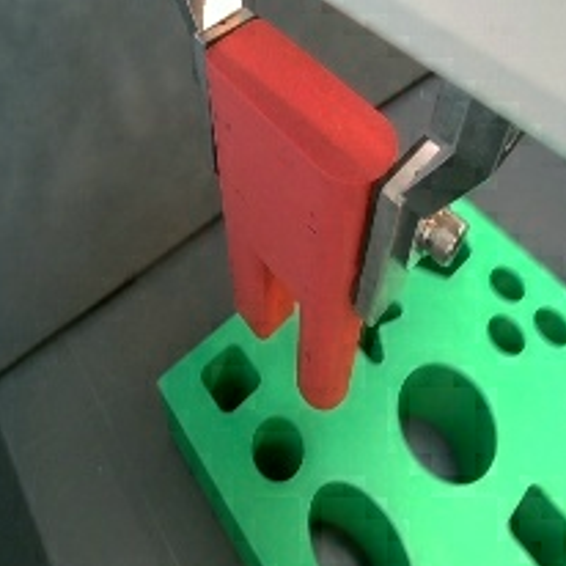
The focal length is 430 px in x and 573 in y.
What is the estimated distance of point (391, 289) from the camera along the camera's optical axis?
0.129 metres

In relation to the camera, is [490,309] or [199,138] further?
[199,138]

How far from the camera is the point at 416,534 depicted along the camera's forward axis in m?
0.200

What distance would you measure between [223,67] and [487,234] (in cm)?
23.3

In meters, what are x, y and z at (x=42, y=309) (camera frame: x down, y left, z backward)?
(0.013, 0.164, -0.286)

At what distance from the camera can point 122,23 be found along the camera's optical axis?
30.7cm

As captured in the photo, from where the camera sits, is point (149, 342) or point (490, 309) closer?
point (490, 309)

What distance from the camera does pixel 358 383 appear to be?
9.36 inches

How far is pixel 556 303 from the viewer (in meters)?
0.274

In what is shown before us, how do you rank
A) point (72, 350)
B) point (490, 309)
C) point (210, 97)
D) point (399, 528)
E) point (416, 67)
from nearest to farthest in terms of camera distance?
point (210, 97) → point (399, 528) → point (490, 309) → point (72, 350) → point (416, 67)

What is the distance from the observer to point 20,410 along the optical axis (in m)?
0.268

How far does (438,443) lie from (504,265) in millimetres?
99

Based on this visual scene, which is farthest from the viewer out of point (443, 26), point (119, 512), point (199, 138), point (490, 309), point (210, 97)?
point (199, 138)

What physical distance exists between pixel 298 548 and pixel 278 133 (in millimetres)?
143

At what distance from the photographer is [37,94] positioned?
0.917 ft

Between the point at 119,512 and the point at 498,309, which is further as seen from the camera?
the point at 498,309

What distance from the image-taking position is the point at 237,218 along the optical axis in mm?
162

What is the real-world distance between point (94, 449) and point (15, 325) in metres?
0.085

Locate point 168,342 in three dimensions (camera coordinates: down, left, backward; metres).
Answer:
(0.031, 0.080, -0.300)

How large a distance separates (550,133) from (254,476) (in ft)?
0.580

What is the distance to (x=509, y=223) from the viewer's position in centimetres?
38.0

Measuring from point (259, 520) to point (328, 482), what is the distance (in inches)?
1.44

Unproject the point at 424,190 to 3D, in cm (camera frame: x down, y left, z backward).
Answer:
(-1.6, -3.4, -10.4)
